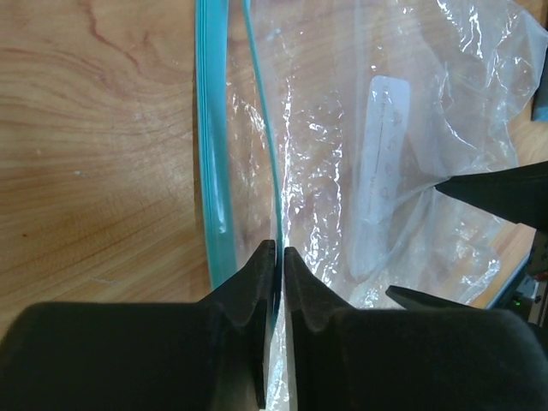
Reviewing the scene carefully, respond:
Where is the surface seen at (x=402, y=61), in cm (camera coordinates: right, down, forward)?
(7.4, -8.9, 20.1)

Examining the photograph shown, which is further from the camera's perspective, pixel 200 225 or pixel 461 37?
pixel 461 37

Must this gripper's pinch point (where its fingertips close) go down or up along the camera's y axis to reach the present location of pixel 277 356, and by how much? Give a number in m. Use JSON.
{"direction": "down", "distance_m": 0.065}

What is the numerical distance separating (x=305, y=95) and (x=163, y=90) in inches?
2.71

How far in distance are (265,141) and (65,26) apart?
0.083m

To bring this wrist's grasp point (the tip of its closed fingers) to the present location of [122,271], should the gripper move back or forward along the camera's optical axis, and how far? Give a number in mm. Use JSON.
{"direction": "back", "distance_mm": 22}

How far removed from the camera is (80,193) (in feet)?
0.369

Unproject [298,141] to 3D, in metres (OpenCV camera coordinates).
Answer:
(0.009, -0.033, 0.165)

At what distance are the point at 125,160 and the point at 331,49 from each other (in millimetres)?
112

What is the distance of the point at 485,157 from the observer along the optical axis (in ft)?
0.998

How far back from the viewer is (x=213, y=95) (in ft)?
0.429

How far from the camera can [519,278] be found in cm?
45.1

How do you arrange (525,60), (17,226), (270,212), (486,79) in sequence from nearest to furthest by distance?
(17,226) → (270,212) → (486,79) → (525,60)

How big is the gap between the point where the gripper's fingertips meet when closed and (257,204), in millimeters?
25

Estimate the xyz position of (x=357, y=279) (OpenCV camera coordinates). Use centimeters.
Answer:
(5.2, 4.7, 22.2)

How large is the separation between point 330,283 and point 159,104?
0.142 m

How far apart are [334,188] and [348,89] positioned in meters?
0.054

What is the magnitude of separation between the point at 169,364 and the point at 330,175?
0.529 ft

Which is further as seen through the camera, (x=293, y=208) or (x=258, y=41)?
(x=293, y=208)

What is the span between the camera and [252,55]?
139 millimetres

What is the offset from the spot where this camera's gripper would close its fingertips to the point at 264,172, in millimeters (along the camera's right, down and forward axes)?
(-6, -35, 8)

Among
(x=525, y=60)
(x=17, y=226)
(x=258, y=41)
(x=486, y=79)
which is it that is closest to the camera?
(x=17, y=226)

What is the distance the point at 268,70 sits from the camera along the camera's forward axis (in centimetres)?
14.6

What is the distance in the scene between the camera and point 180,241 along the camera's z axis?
13.9cm

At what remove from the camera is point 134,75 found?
0.114 m

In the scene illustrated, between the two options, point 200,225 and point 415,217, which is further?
point 415,217

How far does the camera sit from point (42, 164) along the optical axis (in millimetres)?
104
